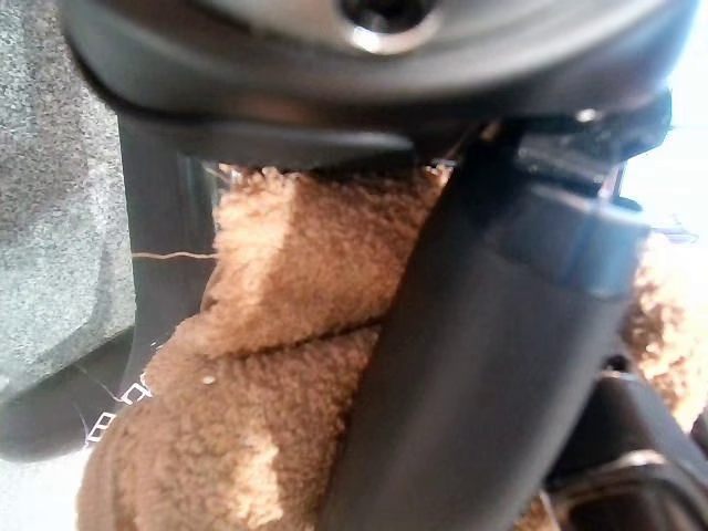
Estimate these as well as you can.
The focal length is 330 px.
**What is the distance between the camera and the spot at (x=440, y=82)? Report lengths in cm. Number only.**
5.1

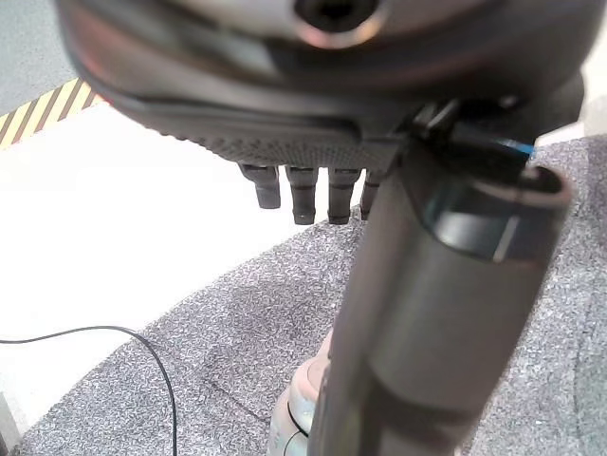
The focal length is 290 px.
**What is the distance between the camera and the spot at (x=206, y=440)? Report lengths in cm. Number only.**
48.0

